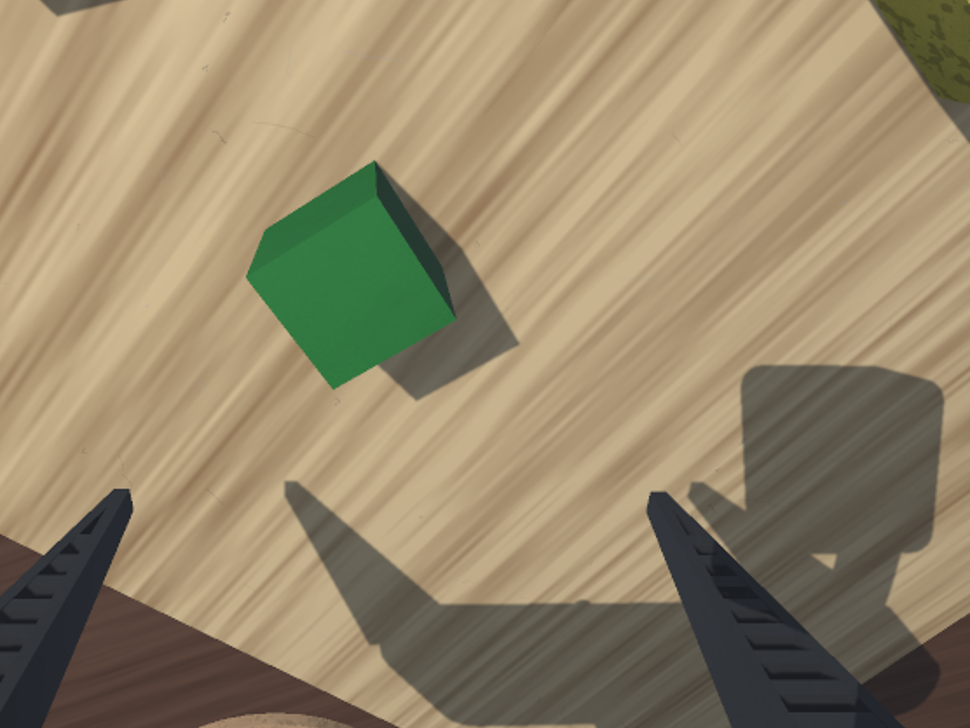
Question: How far forward until the jaws are level with the cube at (351,276) in millimeters?
Answer: around 16 millimeters

Question: Is the gripper lined up with the cube at (351,276) to within 24 millimeters? True or false?
Answer: false

Question: The gripper should point straight at the point at (613,535). How far must it move in each in-plane direction in millimeters?
Answer: 64 millimeters to the right, 54 millimeters down

